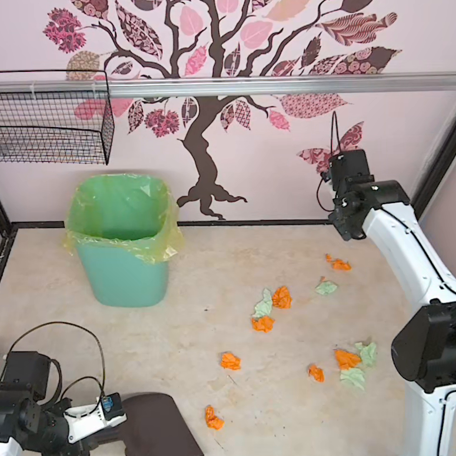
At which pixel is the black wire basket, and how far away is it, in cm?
(76, 127), 81.9 cm
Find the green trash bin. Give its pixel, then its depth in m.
(123, 227), 1.029 m
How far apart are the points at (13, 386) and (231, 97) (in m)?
0.764
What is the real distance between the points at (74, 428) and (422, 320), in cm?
51.9
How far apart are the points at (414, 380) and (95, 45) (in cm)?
84.7
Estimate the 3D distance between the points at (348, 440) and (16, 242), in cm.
97.3
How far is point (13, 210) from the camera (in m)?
1.275
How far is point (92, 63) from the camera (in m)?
0.915
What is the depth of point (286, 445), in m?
0.850
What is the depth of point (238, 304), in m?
1.056
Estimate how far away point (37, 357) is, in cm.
62.6
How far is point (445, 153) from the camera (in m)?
1.072
